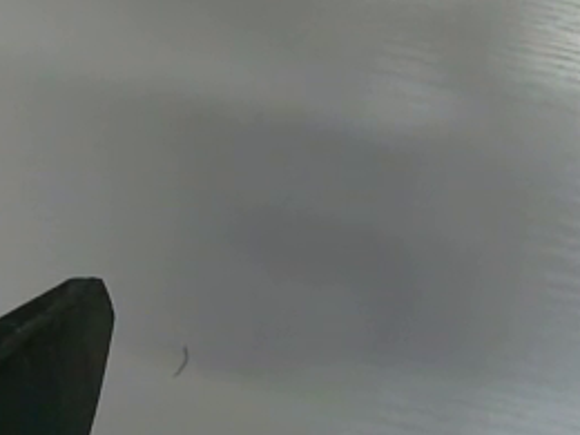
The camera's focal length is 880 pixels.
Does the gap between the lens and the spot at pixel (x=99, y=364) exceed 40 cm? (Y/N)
N.
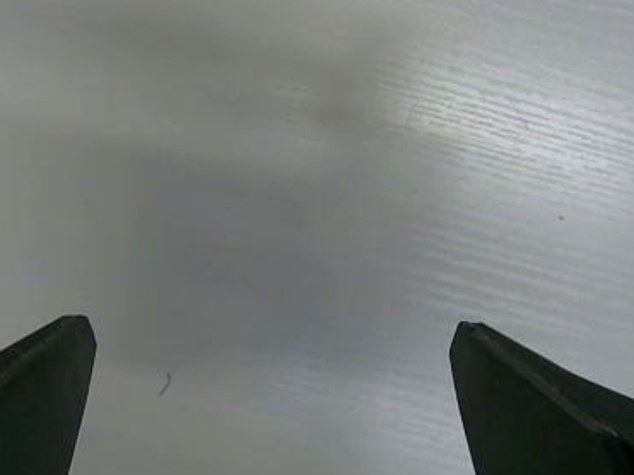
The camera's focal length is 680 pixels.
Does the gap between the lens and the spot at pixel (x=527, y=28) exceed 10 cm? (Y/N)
Y.
